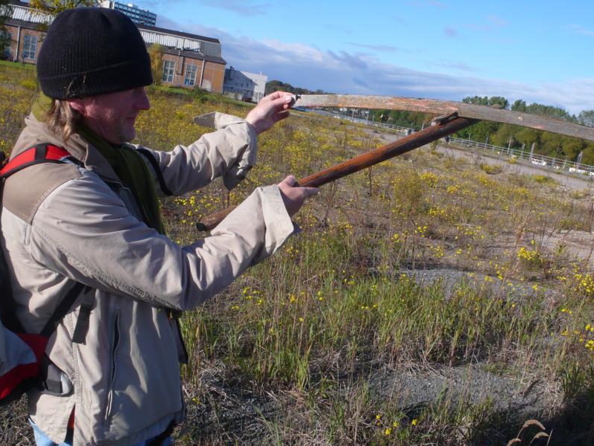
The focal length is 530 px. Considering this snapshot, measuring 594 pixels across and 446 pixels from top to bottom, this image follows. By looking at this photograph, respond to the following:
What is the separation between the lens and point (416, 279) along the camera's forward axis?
15.9 feet

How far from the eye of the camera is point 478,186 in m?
12.7

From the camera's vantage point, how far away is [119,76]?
4.40 feet

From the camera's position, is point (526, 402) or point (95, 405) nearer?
point (95, 405)

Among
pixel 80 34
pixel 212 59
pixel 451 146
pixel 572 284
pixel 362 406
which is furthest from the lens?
pixel 212 59

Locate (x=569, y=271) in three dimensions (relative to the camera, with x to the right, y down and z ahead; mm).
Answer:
(2955, 526, 5691)

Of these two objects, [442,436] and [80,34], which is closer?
[80,34]

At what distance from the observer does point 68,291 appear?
1.31 metres

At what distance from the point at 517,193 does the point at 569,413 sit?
10.2 metres

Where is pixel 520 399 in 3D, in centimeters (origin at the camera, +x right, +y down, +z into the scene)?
(134, 106, 317)

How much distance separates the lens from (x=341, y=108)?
8.10 feet

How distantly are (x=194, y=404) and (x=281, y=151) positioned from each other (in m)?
7.99

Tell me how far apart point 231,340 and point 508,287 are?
2.75 meters

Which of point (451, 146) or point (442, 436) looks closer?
point (442, 436)

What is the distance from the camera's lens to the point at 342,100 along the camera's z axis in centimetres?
235

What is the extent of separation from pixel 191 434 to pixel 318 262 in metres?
2.17

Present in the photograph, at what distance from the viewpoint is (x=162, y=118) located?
41.8 feet

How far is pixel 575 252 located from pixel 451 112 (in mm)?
5865

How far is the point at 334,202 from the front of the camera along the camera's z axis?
666 cm

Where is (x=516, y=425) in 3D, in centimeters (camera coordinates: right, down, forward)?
(123, 114, 296)

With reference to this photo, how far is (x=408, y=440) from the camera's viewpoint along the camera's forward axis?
2554 mm

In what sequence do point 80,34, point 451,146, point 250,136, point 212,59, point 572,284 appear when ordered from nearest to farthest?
point 80,34, point 250,136, point 572,284, point 451,146, point 212,59

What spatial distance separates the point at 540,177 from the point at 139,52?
60.8ft
